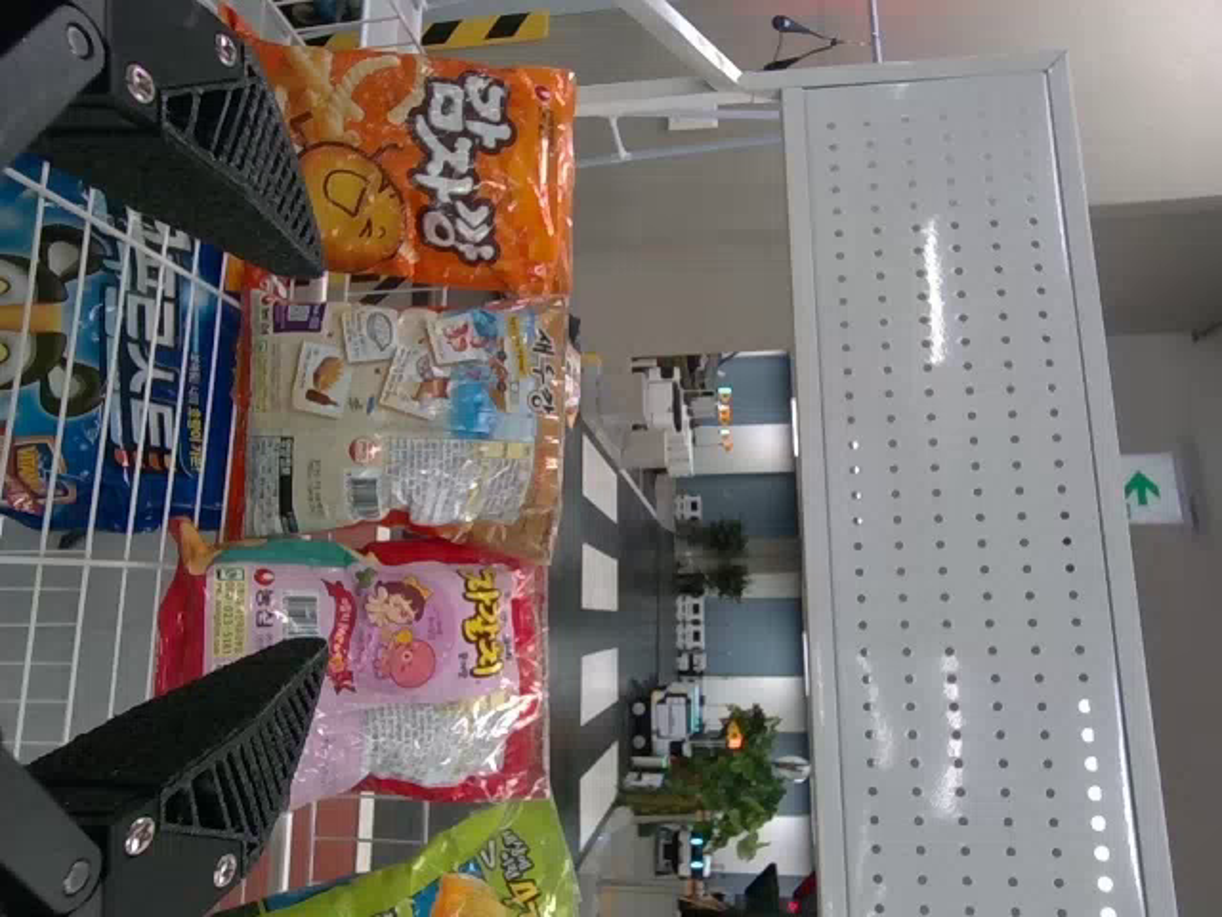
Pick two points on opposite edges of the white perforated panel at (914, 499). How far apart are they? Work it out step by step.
Physical span ≈ 19.4 cm
Opposite edges: (801, 510), (1120, 480)
Span in the image = √((1120 - 801)² + (510 - 480)²) = 320 px
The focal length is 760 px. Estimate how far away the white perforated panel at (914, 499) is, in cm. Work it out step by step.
Distance from the camera = focal length · physical span / span in the image = 760 · 19.4 / 320 = 46.1 cm
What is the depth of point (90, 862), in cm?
9.0
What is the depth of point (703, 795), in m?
7.375
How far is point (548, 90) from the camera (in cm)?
51.2
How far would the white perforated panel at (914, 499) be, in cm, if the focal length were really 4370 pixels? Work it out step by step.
Distance from the camera = focal length · physical span / span in the image = 4370 · 19.4 / 320 = 264.9 cm
